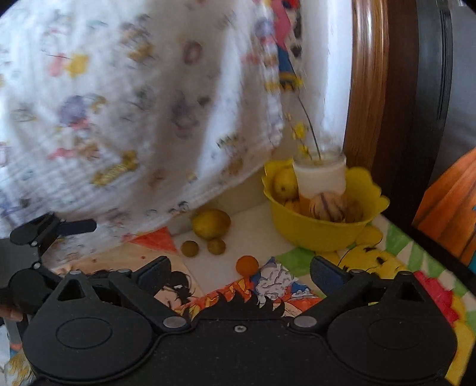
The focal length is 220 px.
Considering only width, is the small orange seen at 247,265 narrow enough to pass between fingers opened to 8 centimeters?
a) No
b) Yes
b) Yes
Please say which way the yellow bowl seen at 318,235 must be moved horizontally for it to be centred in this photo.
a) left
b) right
a) left
